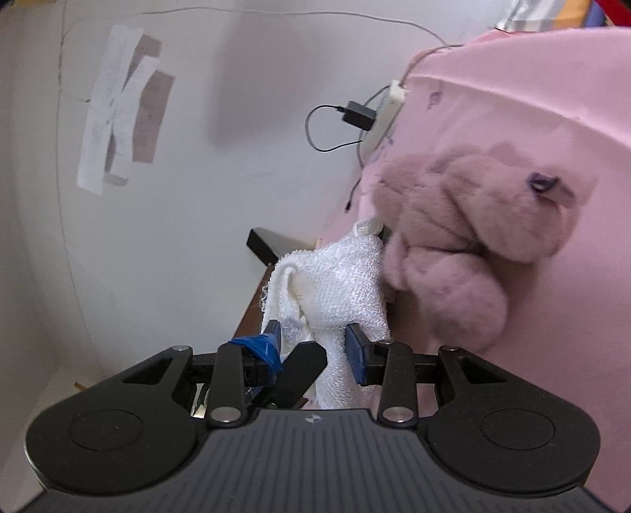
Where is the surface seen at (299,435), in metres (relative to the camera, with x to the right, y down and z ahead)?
(-0.003, 0.034, 0.049)

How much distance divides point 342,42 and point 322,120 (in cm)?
21.6

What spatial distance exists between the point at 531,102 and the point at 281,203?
29.38 inches

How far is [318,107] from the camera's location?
66.9 cm

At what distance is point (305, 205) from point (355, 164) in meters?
0.185

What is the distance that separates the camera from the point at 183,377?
71 millimetres

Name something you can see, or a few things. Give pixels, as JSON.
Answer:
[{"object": "pink plush toy", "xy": [473, 220]}]

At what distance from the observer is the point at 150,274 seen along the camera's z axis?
106.6 centimetres

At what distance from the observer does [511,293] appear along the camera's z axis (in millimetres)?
107

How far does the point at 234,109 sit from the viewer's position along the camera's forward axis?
69.4 centimetres

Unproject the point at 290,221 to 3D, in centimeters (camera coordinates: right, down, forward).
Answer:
(-7.6, -11.0, 85.9)

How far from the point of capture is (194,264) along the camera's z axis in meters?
1.002

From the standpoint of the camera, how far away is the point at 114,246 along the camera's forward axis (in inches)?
39.98

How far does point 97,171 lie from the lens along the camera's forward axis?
52.6cm

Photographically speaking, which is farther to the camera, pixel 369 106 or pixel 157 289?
pixel 157 289

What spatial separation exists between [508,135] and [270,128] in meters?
0.675

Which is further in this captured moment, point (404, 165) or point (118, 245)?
point (118, 245)
